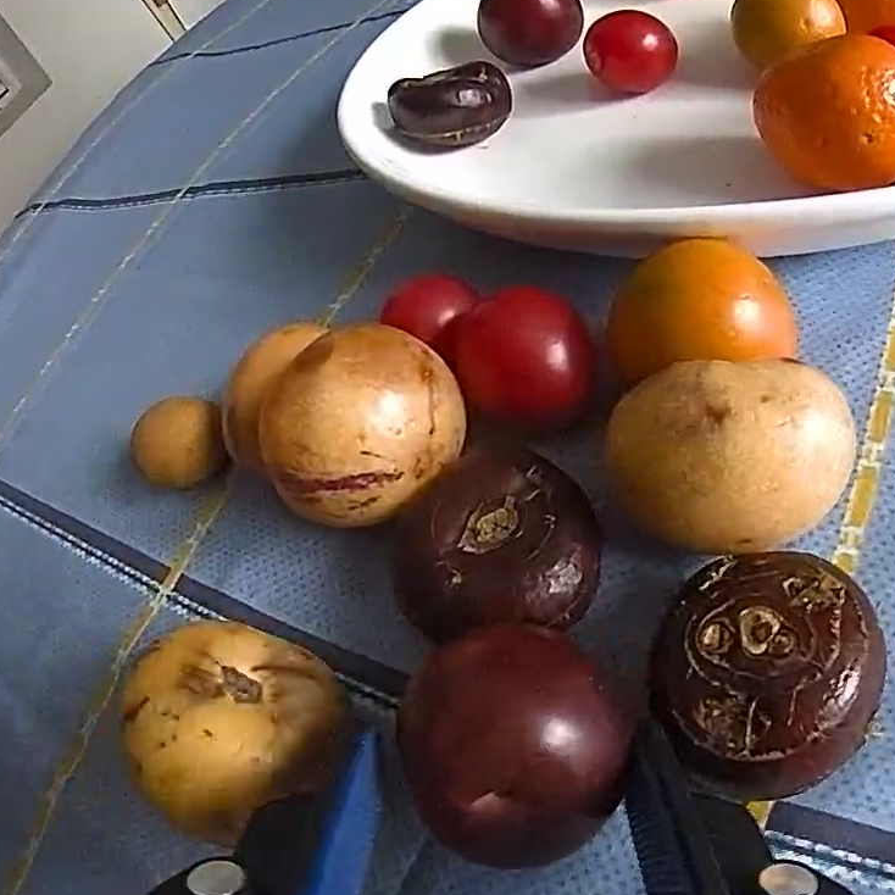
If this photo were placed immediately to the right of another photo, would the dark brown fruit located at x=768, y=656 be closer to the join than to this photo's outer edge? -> No.
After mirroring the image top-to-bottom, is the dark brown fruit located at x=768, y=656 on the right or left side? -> Right.
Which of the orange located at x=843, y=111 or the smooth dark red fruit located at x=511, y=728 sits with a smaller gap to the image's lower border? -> The smooth dark red fruit.
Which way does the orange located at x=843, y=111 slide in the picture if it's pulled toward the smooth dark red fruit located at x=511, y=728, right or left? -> Left.
